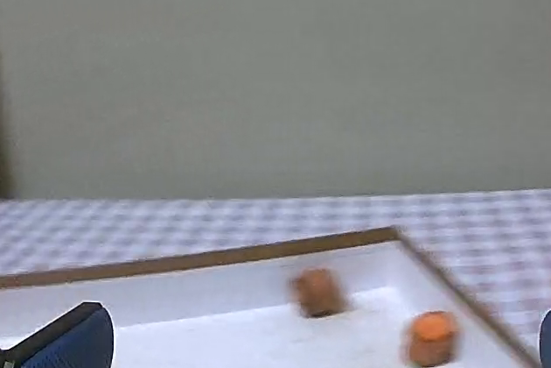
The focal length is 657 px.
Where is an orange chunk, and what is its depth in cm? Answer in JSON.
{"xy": [432, 335], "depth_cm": 34.5}
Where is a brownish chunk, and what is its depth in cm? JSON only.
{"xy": [318, 292], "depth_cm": 40.9}
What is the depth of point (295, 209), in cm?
62.1
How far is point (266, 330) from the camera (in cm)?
40.0
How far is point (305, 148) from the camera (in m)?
0.69
